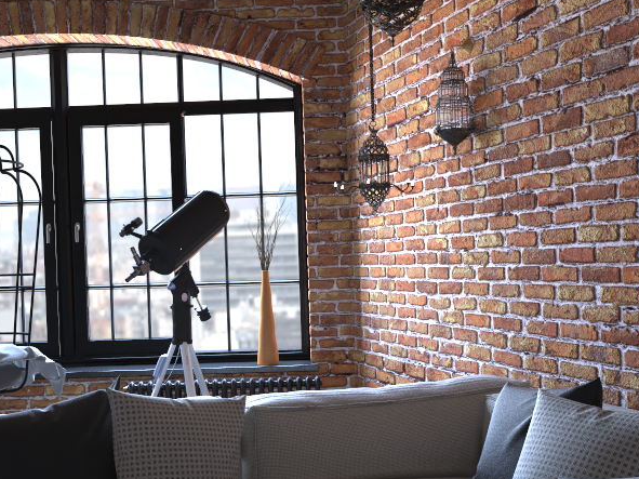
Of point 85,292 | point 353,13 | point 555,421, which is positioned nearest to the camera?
point 555,421

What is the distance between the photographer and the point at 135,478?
263cm

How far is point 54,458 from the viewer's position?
2.62 meters

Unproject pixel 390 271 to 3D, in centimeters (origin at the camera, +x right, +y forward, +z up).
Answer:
(36, 485, -16)

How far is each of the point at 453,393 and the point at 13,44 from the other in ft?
11.9

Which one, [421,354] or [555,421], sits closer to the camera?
[555,421]

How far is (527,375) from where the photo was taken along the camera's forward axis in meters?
3.63

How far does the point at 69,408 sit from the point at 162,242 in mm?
1740

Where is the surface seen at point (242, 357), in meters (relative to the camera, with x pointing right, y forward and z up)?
(-0.45, 5.58, -0.69)

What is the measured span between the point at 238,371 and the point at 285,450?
2311 millimetres

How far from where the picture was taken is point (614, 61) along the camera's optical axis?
3.10 meters

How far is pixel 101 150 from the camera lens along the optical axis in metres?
42.6

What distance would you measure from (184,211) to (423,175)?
1143 mm

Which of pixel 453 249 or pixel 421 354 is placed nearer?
pixel 453 249

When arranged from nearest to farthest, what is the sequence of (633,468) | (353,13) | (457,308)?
(633,468)
(457,308)
(353,13)

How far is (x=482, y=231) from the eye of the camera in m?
3.94

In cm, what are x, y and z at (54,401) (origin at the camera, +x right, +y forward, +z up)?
(-150, 535, -92)

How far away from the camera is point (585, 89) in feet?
10.7

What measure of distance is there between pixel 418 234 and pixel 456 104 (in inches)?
31.4

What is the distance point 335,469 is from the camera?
9.97 feet

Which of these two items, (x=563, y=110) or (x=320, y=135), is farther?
(x=320, y=135)

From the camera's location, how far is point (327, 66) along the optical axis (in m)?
5.41

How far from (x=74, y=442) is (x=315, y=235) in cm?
287
